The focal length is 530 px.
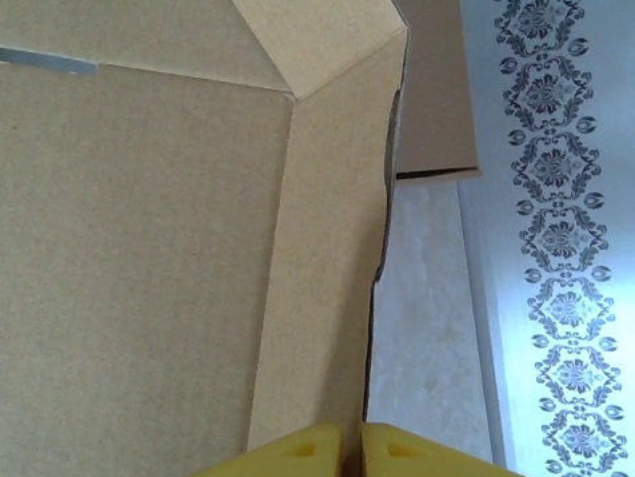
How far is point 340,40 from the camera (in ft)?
0.413

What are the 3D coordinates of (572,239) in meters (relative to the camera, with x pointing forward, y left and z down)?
(0.417, -0.210, 0.001)

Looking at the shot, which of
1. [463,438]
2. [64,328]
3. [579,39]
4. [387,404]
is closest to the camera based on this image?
[64,328]

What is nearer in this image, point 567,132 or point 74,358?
point 74,358

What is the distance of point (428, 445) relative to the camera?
7.9 cm

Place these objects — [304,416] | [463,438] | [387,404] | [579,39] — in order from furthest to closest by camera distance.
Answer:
[463,438] > [579,39] > [387,404] > [304,416]

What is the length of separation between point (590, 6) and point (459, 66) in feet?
0.432

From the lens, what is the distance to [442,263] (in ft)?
1.347

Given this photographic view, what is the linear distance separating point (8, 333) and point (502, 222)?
0.401m

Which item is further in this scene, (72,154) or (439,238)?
(439,238)

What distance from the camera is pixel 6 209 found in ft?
0.458

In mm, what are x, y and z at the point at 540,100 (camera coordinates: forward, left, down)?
(417, -182, -112)

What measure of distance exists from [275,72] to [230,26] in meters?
0.020

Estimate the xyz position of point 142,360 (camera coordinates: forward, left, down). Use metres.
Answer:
(0.139, 0.046, 0.032)

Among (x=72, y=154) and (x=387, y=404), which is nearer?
(x=72, y=154)

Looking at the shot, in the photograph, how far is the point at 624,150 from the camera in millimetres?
383

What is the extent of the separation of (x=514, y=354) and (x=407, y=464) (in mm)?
434

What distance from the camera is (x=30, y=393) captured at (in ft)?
0.434

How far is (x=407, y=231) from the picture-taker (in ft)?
1.239

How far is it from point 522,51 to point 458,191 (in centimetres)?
12.7

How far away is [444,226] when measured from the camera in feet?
1.370

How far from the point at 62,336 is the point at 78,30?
8.5cm

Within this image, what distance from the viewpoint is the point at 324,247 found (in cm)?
12.4
